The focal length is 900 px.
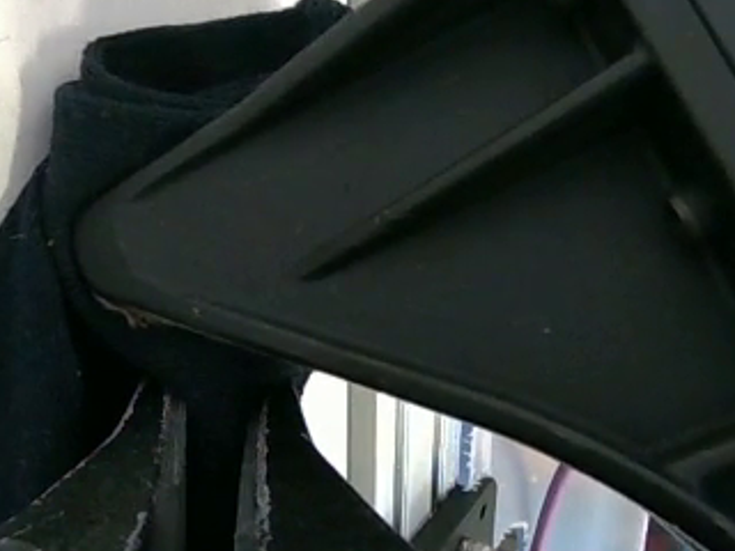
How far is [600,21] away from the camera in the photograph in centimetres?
10.4

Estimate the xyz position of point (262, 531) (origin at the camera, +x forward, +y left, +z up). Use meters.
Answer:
(0.081, 0.010, -0.023)

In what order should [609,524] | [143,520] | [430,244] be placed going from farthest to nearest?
1. [609,524]
2. [430,244]
3. [143,520]

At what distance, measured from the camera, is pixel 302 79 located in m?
0.11

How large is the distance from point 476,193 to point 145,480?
0.05 m

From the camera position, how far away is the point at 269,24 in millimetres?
132

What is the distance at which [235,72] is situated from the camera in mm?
131

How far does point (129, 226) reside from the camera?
11.9 cm

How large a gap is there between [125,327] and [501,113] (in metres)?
0.06

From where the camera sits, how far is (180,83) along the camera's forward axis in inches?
5.09

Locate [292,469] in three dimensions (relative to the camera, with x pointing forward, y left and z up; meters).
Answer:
(0.097, 0.008, -0.021)

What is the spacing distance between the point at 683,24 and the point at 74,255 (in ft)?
0.27

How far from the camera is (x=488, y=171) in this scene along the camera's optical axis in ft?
0.34

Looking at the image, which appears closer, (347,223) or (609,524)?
(347,223)

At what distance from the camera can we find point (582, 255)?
105 millimetres

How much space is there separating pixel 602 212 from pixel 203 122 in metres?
0.05

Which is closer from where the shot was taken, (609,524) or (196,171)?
(196,171)

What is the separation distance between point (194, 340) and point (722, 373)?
6.8 cm

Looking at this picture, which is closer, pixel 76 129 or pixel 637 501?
pixel 637 501

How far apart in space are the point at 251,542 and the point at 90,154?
0.219ft

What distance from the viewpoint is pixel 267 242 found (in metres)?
0.11

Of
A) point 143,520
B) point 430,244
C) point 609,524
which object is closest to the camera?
point 143,520

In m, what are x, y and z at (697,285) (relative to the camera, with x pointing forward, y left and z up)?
(0.103, -0.036, -0.001)
